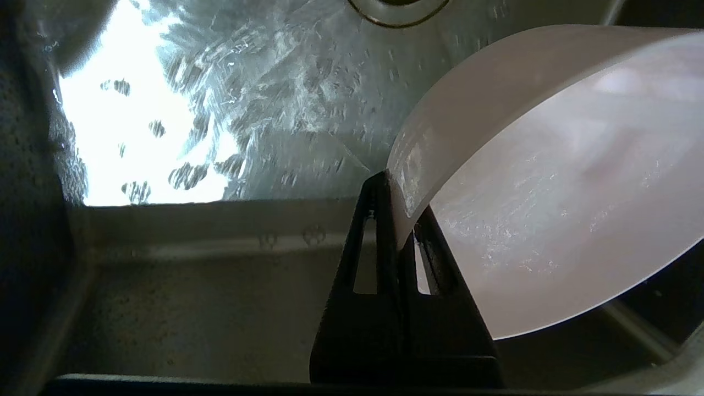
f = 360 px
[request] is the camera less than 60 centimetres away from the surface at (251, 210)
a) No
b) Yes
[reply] b) Yes
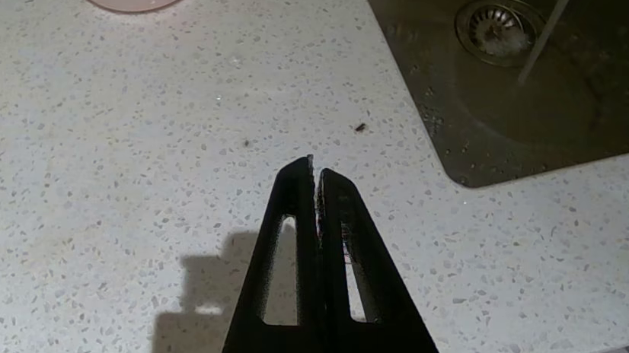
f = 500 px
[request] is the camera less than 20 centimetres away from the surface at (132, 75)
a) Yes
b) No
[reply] b) No
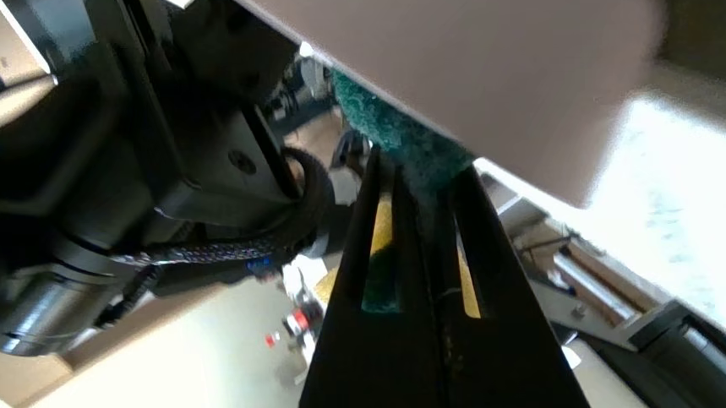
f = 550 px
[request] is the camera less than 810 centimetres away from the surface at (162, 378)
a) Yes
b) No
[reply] a) Yes
